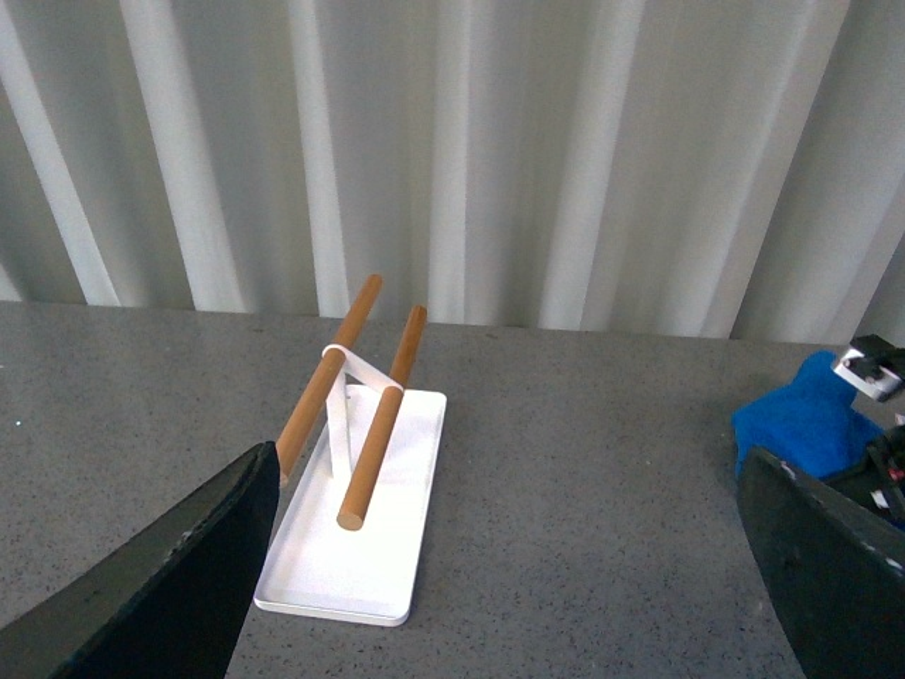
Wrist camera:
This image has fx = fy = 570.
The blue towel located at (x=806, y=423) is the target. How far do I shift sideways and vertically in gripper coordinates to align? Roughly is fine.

Right by 26 centimetres, then down by 19 centimetres

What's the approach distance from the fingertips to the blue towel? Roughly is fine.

Around 26 centimetres

